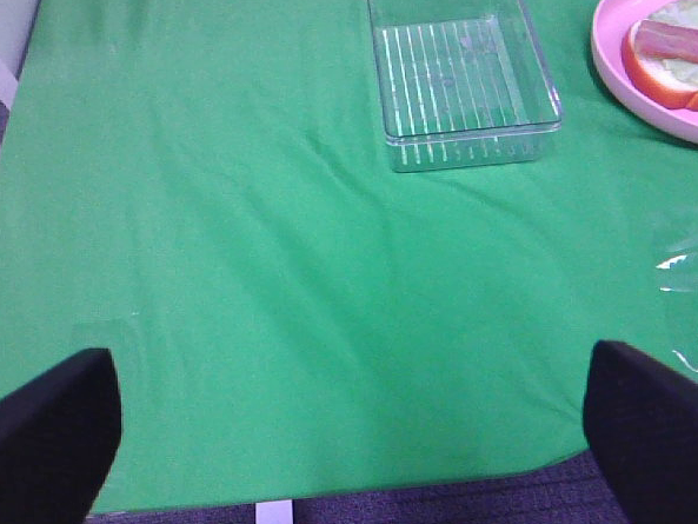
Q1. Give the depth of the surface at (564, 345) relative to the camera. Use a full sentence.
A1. Along the camera's viewing axis, the surface at (564, 345) is 0.388 metres out.

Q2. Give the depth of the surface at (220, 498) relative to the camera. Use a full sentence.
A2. Along the camera's viewing axis, the surface at (220, 498) is 0.355 metres out.

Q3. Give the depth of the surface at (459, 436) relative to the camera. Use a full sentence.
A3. Along the camera's viewing axis, the surface at (459, 436) is 0.364 metres out.

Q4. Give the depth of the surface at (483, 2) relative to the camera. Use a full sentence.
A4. Along the camera's viewing axis, the surface at (483, 2) is 0.538 metres out.

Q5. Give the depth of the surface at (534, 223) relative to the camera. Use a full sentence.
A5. Along the camera's viewing axis, the surface at (534, 223) is 0.435 metres out.

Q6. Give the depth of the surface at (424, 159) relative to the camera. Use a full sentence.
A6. Along the camera's viewing axis, the surface at (424, 159) is 0.446 metres out.

